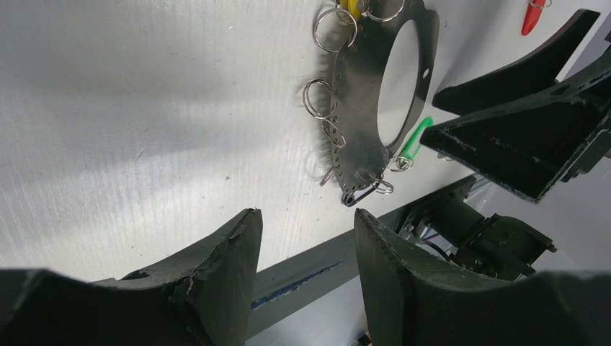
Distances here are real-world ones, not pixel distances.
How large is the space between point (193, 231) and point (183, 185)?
39mm

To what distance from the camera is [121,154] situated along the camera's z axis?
0.142 metres

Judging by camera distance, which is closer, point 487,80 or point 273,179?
point 273,179

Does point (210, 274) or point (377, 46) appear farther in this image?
point (377, 46)

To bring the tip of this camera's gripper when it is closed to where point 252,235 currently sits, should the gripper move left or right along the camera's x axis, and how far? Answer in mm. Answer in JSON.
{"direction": "left", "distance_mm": 21}

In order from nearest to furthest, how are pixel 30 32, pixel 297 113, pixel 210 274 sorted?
pixel 210 274 < pixel 30 32 < pixel 297 113

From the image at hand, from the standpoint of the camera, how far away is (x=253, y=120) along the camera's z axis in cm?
17.9

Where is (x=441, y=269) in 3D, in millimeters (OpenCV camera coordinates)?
(32, 23, 75)

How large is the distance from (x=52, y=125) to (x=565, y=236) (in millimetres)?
815

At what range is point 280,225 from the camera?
259 millimetres

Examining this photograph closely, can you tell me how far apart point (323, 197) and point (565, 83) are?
0.587 ft

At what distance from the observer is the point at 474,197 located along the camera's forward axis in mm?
610

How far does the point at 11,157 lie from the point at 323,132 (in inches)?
6.44

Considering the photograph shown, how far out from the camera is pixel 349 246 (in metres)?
0.380

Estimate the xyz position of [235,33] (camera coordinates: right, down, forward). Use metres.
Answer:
(-0.034, -0.065, 0.143)

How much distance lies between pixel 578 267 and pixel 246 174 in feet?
2.437

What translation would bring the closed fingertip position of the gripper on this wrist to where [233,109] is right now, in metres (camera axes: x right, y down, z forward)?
(-0.039, -0.054, 0.017)

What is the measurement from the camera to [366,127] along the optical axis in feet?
0.808

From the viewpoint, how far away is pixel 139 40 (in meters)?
0.121

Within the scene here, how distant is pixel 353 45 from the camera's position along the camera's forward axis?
189mm

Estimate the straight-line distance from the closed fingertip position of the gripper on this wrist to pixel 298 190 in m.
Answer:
0.097

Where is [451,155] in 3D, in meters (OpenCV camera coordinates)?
(0.096, -0.014, 0.211)

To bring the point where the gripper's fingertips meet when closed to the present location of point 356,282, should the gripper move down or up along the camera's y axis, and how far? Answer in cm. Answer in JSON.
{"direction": "down", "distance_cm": 14.5}

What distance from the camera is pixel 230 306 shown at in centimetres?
9.4

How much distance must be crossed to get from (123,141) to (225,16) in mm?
72

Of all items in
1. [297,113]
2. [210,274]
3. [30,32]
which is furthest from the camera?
[297,113]

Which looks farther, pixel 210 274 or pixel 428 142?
pixel 428 142
